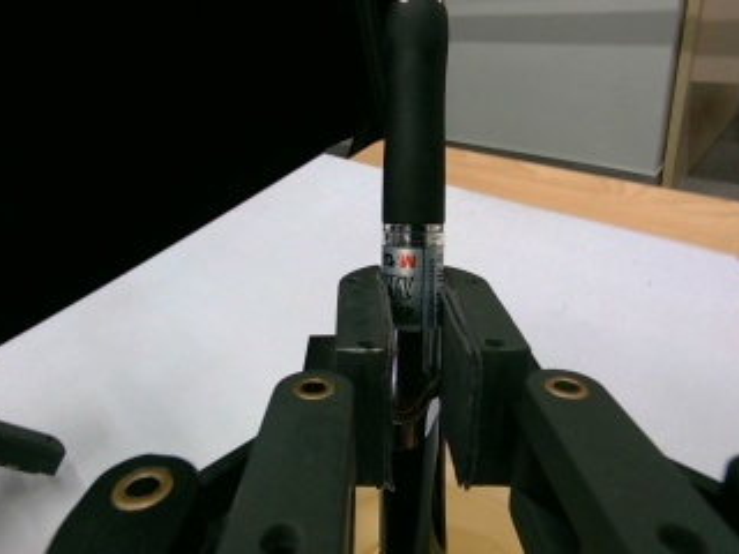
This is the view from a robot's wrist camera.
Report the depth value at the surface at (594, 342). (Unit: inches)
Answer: Approximately 11.2 inches.
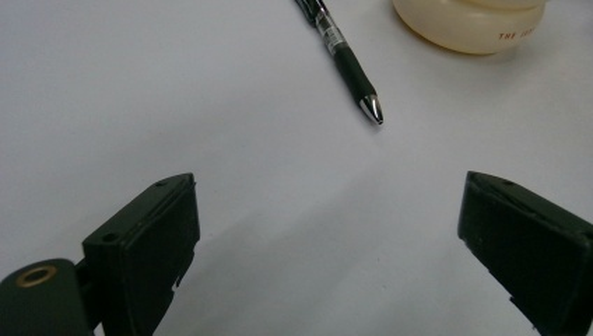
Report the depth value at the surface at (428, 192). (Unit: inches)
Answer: Approximately 5.8 inches.
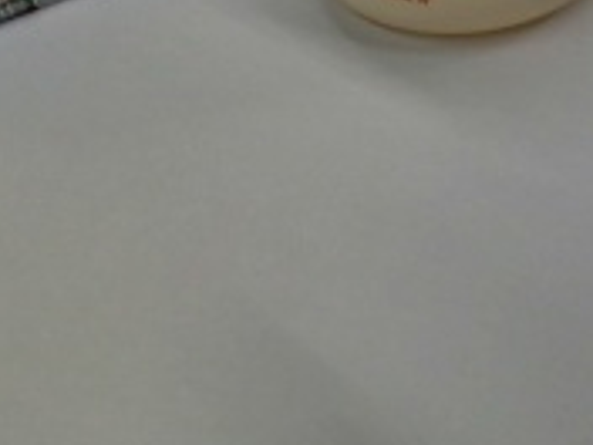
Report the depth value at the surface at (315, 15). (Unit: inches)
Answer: Approximately 10.5 inches.
